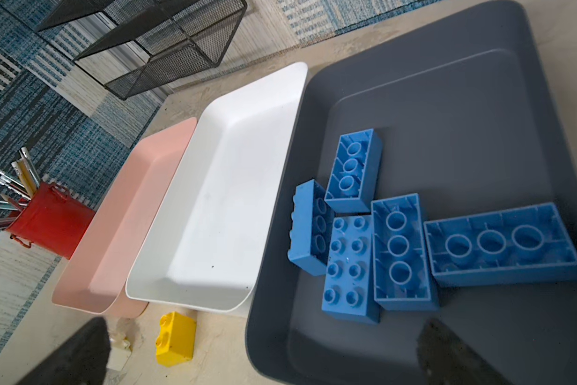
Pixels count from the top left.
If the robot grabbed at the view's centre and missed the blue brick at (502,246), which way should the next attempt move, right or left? right
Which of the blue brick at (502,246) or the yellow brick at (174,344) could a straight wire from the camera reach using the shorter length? the blue brick
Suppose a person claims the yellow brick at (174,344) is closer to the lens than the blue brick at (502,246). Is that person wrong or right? wrong
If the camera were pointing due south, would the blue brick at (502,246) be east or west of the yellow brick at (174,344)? west
